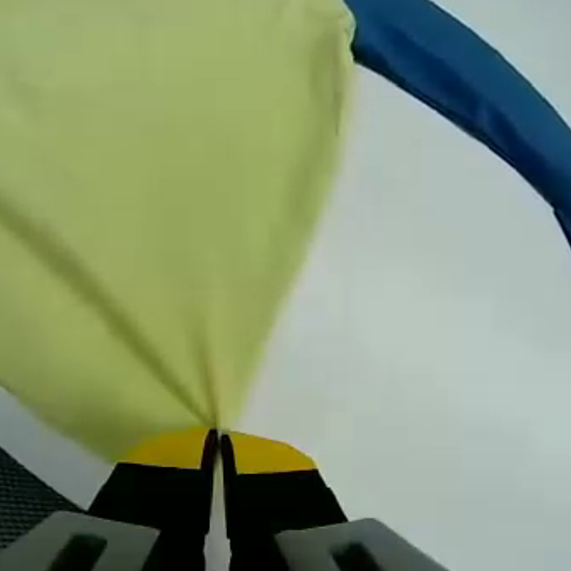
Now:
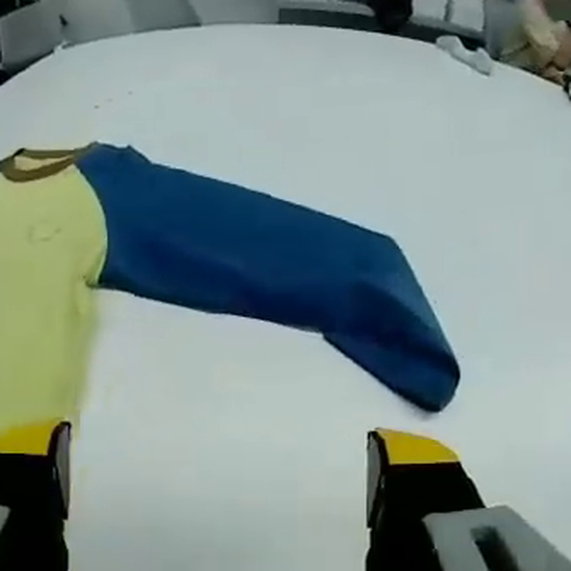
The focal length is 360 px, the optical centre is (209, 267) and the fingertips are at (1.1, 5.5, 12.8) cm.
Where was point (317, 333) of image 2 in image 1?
[549, 203]
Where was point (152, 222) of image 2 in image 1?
[396, 18]
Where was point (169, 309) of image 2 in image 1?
[428, 111]
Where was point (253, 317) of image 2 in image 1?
[502, 157]
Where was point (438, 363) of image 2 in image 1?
out of view
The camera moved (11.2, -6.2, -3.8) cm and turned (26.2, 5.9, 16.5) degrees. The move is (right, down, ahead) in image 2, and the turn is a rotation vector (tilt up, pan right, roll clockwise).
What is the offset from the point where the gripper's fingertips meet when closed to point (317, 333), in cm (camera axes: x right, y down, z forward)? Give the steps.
Match in image 1: (549, 203)
Lens distortion: too large to triangulate
Depth ≈ 21.1 cm
Right of the camera ≈ 6.6 cm
Down from the camera ≈ 4.0 cm
Offset = (right, down, depth) − fingertips = (6.6, 4.0, 21.1) − (1.1, 5.5, 12.8) = (5.5, -1.5, 8.3) cm
Between the fingers? no
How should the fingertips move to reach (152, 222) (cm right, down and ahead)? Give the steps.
Match in image 1: (396, 18)
Lens distortion: too large to triangulate
Depth ≈ 28.8 cm
Right of the camera = (x − centre x) × depth / focal length = (152 − 209) × 28.8 / 360 = -4.6 cm
Down from the camera = (y − centre y) × depth / focal length = (222 − 267) × 28.8 / 360 = -3.6 cm
Offset = (right, down, depth) − fingertips = (-4.6, -3.6, 28.8) − (1.1, 5.5, 12.8) = (-5.7, -9.1, 16.0) cm
Between the fingers? no
